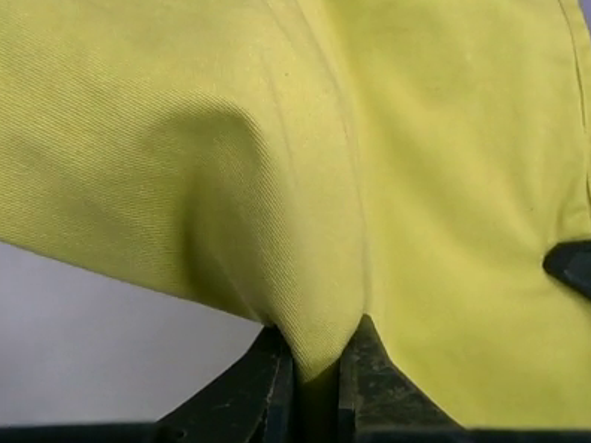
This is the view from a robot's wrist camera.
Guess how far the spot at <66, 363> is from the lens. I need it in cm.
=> 33.4 centimetres.
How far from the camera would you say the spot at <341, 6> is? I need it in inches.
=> 8.1 inches.
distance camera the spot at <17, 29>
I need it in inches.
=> 4.7 inches.
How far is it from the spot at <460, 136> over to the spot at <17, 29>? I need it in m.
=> 0.158 metres.
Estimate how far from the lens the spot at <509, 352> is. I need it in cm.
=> 22.2 centimetres.
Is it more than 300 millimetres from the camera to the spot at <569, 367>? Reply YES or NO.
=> NO.
